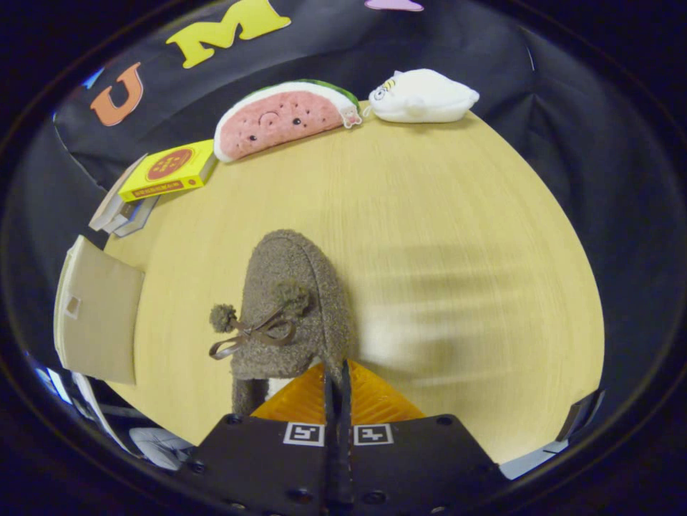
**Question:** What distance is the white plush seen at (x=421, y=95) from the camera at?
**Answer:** 10.4 inches

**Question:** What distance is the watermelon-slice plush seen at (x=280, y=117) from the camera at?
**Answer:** 12.9 inches

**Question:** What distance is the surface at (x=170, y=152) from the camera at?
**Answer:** 17.1 inches

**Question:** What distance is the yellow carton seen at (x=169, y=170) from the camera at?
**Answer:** 15.6 inches

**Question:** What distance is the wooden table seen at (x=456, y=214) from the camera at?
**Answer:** 9.3 inches

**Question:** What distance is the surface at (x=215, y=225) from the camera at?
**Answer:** 13.2 inches

